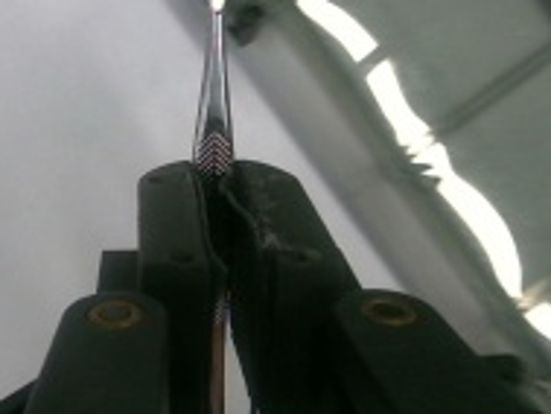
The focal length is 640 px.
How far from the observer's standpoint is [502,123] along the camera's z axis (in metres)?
0.167

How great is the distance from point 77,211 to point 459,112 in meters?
0.100

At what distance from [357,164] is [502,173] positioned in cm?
3.5

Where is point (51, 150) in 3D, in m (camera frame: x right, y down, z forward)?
(-0.060, -0.015, 0.163)

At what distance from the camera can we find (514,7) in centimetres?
16.4

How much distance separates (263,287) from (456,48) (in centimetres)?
10.6

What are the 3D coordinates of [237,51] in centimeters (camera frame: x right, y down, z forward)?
(-1.0, -3.9, 16.3)

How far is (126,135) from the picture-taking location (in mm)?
163

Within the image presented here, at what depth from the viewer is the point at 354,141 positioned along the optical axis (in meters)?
0.166

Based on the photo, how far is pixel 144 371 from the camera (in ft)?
0.207

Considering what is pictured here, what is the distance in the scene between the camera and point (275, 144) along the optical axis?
0.543 feet

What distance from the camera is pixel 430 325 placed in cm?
7.6

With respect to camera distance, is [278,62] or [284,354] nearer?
[284,354]

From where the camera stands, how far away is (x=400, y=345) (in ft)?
0.235

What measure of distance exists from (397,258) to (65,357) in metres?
0.118

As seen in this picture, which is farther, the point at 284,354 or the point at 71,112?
the point at 71,112

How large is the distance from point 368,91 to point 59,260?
92 millimetres

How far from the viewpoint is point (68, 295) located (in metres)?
0.167

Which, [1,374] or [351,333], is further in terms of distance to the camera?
[1,374]

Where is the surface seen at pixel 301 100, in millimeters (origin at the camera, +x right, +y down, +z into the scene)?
(6, -27, 165)

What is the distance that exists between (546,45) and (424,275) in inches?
2.45
